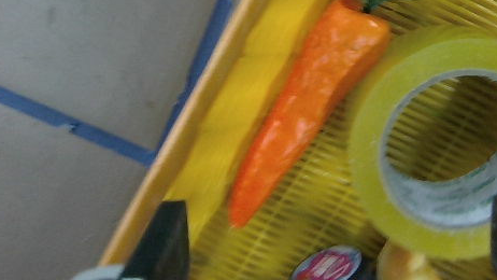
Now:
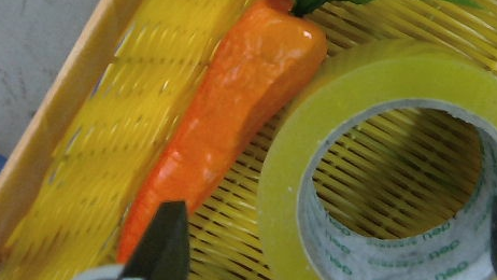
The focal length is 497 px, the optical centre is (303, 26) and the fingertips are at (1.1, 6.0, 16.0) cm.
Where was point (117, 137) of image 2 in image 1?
[235, 115]
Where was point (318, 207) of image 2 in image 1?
[386, 159]
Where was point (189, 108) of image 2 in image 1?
[286, 88]
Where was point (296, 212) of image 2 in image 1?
[378, 159]
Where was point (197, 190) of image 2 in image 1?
[293, 150]
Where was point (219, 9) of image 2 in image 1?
[304, 12]
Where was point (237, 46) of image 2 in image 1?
[324, 39]
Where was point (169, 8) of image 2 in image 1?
[276, 15]
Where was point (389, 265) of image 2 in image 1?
[443, 198]
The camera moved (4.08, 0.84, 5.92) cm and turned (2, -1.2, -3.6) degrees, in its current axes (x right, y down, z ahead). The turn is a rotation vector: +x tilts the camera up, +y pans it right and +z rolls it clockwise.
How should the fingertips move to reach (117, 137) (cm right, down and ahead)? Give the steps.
In image 1: (235, 115)
Lens distortion: small
With the camera's turn undone = (235, 115) rotated by (-2, 1.2, 3.6) degrees = (239, 129)
Parallax in x = 239 - 117 = 122 px
Pixels from centre = 239 - 303 = -64 px
Depth = (focal length * move right - pixels from centre * move ahead) / parallax = (497 * 4.08 - (-64) * 5.92) / 122 = (2027.76 - (-378.88)) / 122 = 2406.64 / 122 = 19.7 cm
Right of the camera = (x - centre x) * depth / focal length = (117 - 303) * 19.7 / 497 = -7.4 cm
Down from the camera = (y - centre y) * depth / focal length = (137 - 26) * 19.7 / 497 = 4.4 cm
Offset = (right, down, depth) - fingertips = (-7.4, 4.4, 19.7) - (1.1, 6.0, 16.0) = (-8.5, -1.6, 3.7) cm
Would closing now pinch that exact spot? no
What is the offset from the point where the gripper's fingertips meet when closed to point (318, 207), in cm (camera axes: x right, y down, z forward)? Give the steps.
In image 1: (386, 159)
Lens distortion: small
With the camera's turn undone = (386, 159) rotated by (-2, 1.2, 3.6) degrees = (388, 184)
Parallax in x = 388 - 318 = 70 px
Pixels from centre = 388 - 303 = 85 px
Depth = (focal length * move right - pixels from centre * move ahead) / parallax = (497 * 4.08 - 85 * 5.92) / 70 = (2027.76 - 503.2) / 70 = 1524.56 / 70 = 21.8 cm
Right of the camera = (x - centre x) * depth / focal length = (318 - 303) * 21.8 / 497 = 0.7 cm
Down from the camera = (y - centre y) * depth / focal length = (207 - 26) * 21.8 / 497 = 7.9 cm
Offset = (right, down, depth) - fingertips = (0.7, 7.9, 21.8) - (1.1, 6.0, 16.0) = (-0.4, 1.9, 5.8) cm
Would closing now pinch that exact spot? no
